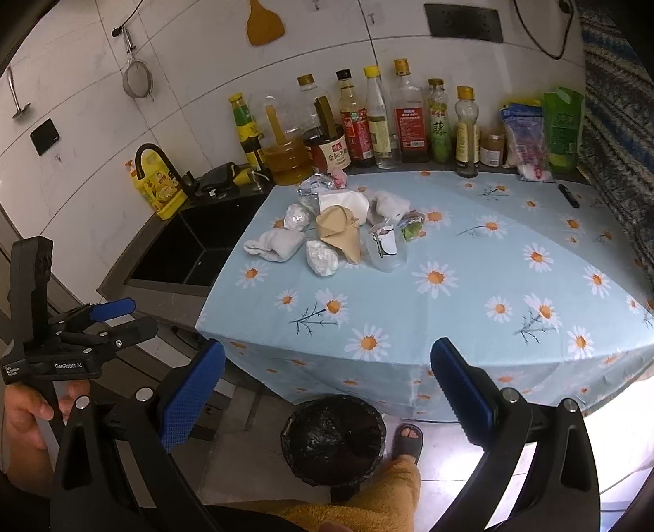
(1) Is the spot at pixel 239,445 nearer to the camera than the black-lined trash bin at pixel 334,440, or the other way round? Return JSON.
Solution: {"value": "black-lined trash bin at pixel 334,440"}
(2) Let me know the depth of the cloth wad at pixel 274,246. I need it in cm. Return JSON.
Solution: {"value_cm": 41.2}
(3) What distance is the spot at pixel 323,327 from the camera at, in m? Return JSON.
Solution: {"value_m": 0.334}
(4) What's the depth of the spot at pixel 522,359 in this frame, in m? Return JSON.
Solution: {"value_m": 0.221}
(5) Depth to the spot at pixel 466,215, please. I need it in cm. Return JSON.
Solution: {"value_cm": 39.7}
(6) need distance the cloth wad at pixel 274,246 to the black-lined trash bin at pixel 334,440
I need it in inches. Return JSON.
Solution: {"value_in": 22.6}
